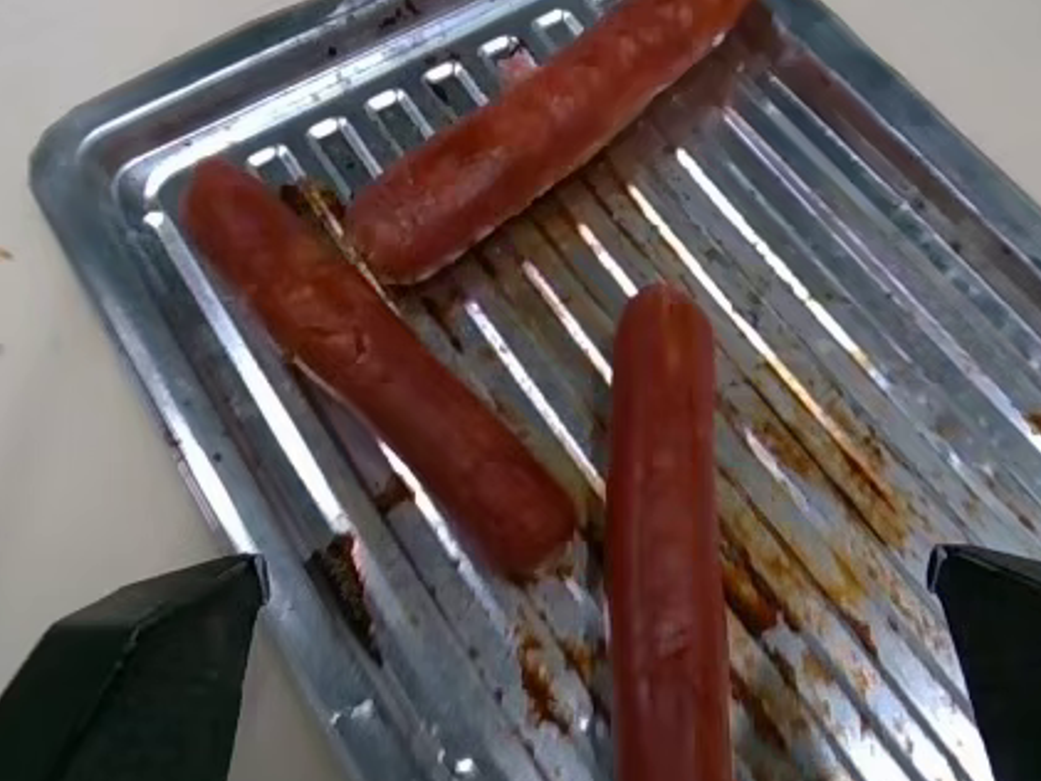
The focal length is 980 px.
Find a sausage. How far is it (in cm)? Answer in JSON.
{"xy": [666, 626], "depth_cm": 13.6}
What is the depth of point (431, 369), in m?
0.155
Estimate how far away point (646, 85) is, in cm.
17.9
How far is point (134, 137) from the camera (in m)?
0.183
